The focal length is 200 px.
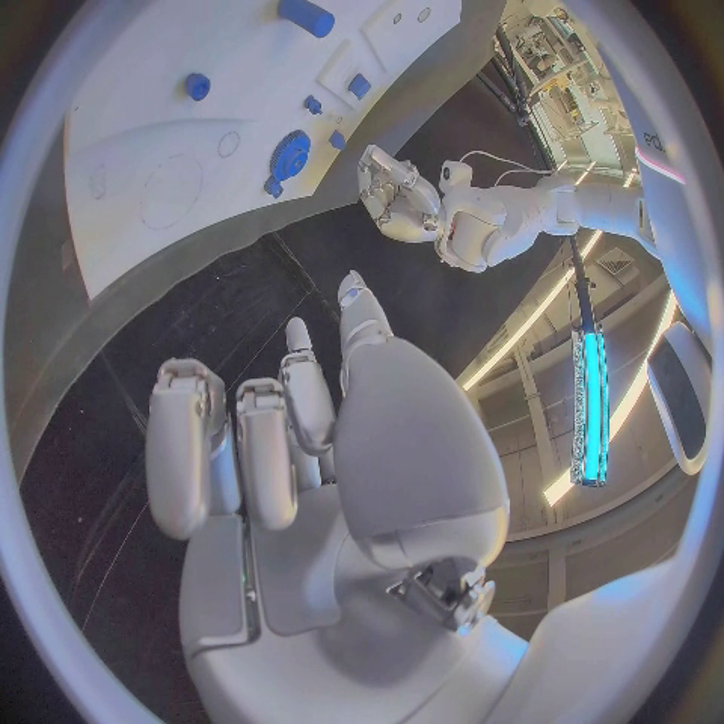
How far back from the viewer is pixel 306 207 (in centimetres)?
41.4

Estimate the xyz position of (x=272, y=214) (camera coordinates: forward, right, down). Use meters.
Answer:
(0.313, -0.149, -0.213)

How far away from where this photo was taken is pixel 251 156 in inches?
6.39

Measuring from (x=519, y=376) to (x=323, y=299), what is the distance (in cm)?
284.2

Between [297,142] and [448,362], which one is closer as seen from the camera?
[297,142]

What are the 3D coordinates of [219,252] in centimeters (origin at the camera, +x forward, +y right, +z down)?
(25.6, -20.9, -13.5)

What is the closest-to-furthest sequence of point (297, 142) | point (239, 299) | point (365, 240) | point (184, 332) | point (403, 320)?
point (297, 142)
point (184, 332)
point (239, 299)
point (365, 240)
point (403, 320)

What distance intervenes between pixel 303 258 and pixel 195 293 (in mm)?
531

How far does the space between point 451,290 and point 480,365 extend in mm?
1633

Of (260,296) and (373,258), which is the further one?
(373,258)

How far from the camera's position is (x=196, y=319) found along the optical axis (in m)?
0.58

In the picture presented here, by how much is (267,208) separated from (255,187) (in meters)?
0.07

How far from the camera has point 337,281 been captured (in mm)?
1013

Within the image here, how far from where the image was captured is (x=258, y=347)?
2.521 ft

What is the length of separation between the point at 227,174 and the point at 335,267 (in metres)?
0.86

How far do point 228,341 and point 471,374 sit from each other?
2.55 meters

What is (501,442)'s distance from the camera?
2.32 m

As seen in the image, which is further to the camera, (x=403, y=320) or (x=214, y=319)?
(x=403, y=320)

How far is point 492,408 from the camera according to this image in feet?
8.08

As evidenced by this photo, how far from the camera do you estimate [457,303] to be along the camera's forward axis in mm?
1122

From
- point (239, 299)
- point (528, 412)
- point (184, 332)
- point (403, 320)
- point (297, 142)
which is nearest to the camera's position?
point (297, 142)

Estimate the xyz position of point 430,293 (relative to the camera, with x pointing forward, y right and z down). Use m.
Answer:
(1.091, 0.433, -0.315)

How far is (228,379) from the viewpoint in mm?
682
